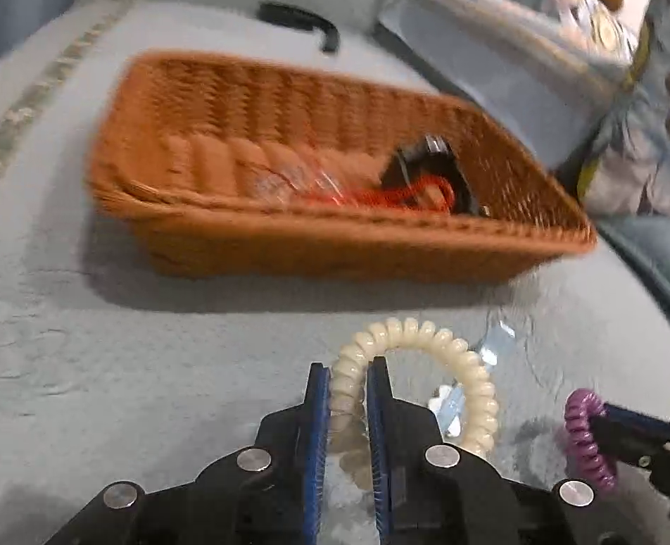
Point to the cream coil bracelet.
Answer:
(443, 359)

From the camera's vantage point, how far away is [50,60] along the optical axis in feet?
1.262

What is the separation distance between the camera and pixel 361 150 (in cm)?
33.9

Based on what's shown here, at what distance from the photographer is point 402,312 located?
23.3 cm

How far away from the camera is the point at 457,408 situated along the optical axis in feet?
0.623

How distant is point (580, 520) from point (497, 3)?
945mm

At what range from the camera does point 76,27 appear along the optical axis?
522 mm

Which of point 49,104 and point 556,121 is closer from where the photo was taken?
point 49,104

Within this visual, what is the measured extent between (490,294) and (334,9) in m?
0.959

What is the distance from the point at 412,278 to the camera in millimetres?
246

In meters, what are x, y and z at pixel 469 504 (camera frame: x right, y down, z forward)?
(0.022, 0.039, 0.063)

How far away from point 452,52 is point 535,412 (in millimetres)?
763

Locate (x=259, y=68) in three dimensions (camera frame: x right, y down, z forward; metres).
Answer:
(-0.056, -0.147, 0.286)

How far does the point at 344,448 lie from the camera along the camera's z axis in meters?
0.116

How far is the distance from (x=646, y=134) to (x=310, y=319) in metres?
0.464

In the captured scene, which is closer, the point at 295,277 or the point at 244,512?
the point at 244,512

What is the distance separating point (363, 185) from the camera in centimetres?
27.6
